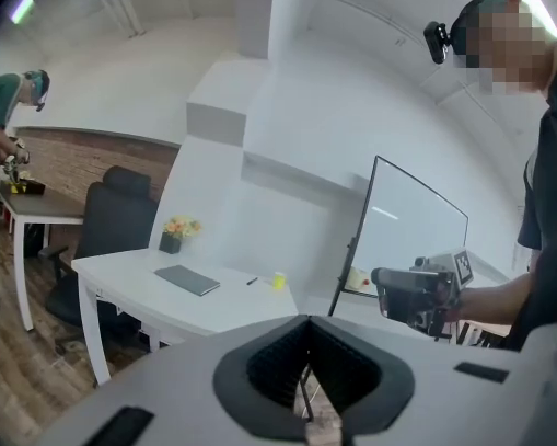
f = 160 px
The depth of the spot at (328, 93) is 111.8 centimeters.
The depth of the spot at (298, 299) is 115.0 centimeters.
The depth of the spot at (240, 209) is 117.4 centimeters.
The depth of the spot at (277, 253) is 117.0 centimeters.
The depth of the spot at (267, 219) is 118.0 centimeters.
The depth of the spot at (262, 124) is 106.2 centimeters.
